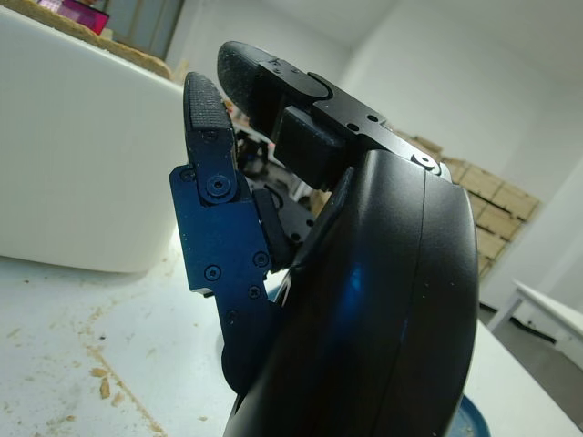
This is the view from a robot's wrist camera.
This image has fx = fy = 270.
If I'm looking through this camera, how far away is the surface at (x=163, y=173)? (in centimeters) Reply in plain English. Maybe 20.7 cm.
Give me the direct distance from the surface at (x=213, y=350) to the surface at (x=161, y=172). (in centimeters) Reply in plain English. It's about 13.8 cm.
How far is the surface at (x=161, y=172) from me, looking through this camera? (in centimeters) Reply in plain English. The camera is 20.6 cm from the surface at (x=161, y=172).
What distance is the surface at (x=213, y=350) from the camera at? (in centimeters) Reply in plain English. About 20.1 cm from the camera.
